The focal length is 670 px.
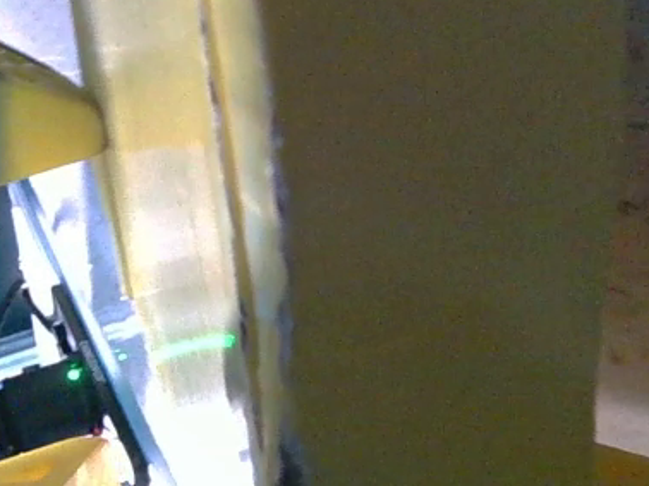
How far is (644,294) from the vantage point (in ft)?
0.324

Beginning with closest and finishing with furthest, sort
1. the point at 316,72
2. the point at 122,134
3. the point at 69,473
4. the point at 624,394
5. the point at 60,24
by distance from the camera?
1. the point at 316,72
2. the point at 69,473
3. the point at 624,394
4. the point at 122,134
5. the point at 60,24

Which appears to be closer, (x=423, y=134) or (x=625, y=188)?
(x=423, y=134)

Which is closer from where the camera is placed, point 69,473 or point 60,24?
point 69,473

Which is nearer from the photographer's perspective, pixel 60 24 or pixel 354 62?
pixel 354 62

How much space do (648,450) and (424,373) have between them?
0.213 feet

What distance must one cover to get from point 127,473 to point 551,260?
1.503 ft

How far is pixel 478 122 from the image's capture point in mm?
54

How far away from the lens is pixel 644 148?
0.303 feet

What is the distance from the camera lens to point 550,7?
0.052m

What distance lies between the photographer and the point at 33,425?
47.8 cm

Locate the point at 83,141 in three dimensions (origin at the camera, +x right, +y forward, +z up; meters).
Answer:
(-0.079, 0.217, 0.033)

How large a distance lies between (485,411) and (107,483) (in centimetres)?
5.5

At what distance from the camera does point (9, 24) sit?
50.0 cm

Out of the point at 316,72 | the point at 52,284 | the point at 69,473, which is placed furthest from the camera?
the point at 52,284

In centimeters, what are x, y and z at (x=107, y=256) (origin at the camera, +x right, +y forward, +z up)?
(-12.8, 39.4, -0.8)

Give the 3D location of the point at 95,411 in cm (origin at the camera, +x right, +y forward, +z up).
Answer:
(-17.0, 49.8, -12.5)

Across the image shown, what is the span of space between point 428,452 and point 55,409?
0.483 metres

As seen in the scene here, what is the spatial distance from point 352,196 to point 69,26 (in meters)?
0.338

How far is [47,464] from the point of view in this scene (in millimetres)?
82

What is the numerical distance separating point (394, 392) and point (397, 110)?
2.5 cm

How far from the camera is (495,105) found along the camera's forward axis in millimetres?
54

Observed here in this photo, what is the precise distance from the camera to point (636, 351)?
103mm
